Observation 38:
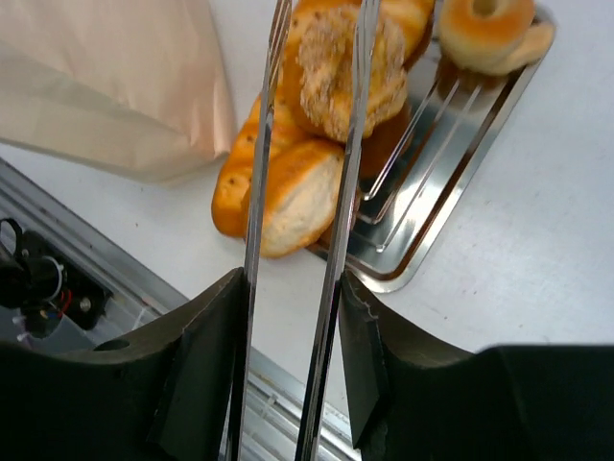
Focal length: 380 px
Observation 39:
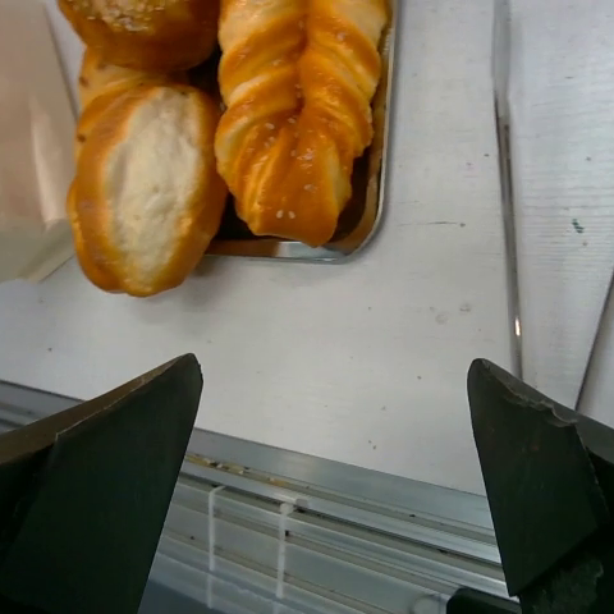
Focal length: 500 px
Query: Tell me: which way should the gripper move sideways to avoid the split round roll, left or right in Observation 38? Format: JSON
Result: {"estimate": "left"}
